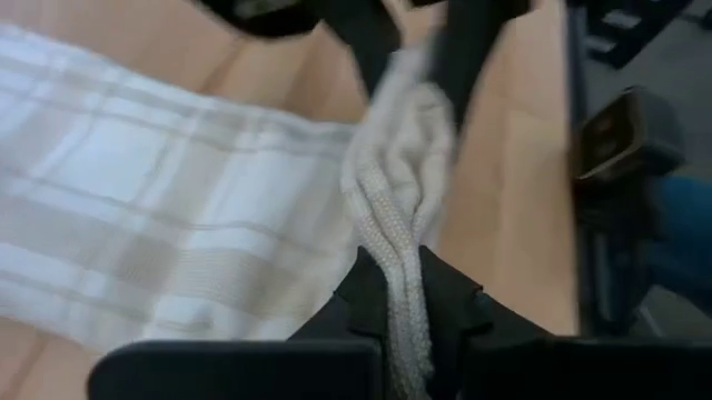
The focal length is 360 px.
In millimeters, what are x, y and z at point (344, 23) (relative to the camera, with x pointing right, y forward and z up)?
(-6, 136, 69)

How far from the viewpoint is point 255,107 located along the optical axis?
0.650 feet

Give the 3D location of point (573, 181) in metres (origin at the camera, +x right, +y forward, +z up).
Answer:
(0.132, 0.220, 0.014)

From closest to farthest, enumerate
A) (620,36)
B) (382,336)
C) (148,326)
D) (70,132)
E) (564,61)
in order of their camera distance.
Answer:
1. (382,336)
2. (148,326)
3. (70,132)
4. (564,61)
5. (620,36)

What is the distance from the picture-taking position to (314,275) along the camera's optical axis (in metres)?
0.161

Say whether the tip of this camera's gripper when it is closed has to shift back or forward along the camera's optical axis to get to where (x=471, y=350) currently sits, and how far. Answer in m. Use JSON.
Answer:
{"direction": "back", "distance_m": 0.057}

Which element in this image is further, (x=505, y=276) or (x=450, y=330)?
(x=505, y=276)

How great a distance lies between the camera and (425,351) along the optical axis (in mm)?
74

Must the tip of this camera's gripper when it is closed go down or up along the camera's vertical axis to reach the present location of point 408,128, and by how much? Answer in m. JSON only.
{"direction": "up", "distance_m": 0.045}

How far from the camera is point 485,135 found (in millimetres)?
237

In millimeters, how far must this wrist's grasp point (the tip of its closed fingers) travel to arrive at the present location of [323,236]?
65

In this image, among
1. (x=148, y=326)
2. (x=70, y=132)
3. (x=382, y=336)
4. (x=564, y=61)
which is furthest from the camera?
(x=564, y=61)

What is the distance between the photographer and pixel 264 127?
0.632 feet

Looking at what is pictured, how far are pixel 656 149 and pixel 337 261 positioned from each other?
16.6 cm

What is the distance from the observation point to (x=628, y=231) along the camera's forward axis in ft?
0.612

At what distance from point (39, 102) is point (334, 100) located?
0.518 ft

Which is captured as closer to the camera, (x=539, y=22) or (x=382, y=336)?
(x=382, y=336)

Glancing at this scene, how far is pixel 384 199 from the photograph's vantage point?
0.102 meters

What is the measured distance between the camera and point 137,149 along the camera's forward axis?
0.181m

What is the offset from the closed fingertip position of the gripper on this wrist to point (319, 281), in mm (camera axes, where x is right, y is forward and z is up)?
(-28, 50, -15)

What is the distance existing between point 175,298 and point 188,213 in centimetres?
4.0

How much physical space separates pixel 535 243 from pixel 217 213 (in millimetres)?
172

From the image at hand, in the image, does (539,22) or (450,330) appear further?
(539,22)

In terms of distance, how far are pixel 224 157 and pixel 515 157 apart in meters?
0.177

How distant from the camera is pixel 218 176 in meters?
0.180

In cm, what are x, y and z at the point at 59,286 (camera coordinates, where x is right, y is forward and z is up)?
(-12.4, 14.7, -3.4)

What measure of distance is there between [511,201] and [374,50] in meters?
0.128
